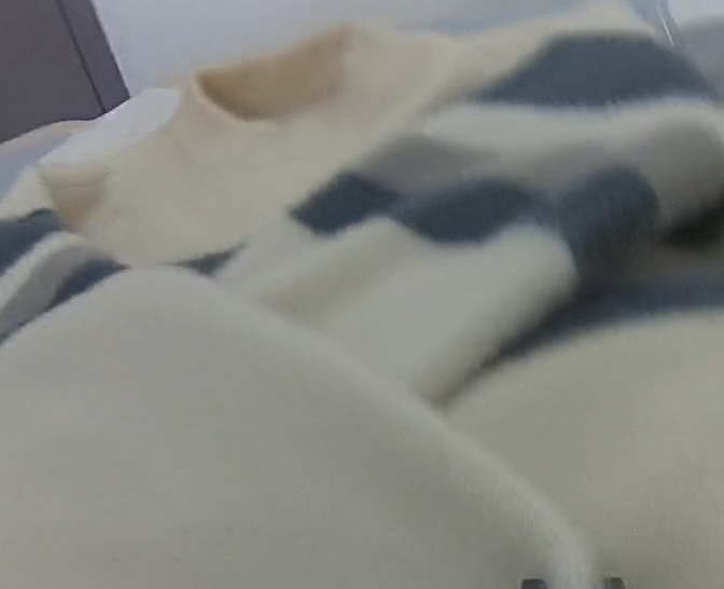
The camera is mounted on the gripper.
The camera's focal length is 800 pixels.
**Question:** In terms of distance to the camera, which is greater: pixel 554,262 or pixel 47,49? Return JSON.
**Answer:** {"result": "pixel 47,49"}

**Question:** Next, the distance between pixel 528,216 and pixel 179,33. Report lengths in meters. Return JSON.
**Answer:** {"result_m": 1.23}

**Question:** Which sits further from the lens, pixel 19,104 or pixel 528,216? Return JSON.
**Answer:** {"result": "pixel 19,104"}

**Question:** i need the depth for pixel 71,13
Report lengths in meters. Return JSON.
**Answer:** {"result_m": 1.36}

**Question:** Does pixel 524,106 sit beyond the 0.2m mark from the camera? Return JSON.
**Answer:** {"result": true}

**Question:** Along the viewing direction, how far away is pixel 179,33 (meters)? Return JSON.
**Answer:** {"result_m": 1.34}

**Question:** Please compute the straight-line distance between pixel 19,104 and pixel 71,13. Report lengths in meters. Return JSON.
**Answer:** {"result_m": 0.24}

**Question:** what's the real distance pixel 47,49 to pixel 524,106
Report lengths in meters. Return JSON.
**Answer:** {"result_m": 1.33}

